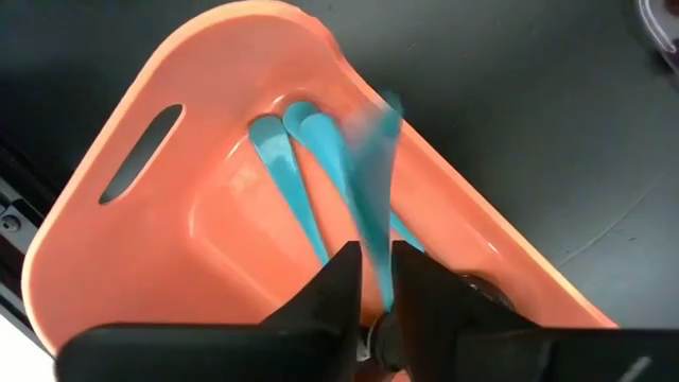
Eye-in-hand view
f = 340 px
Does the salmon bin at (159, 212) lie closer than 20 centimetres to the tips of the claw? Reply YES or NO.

YES

